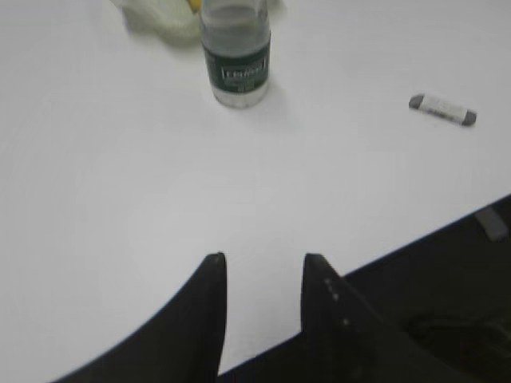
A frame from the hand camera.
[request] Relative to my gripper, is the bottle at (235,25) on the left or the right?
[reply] left
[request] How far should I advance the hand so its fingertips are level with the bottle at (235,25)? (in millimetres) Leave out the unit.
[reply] 240
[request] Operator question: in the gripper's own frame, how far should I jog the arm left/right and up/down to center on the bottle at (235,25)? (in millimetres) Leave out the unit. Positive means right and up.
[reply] [-21, 72]
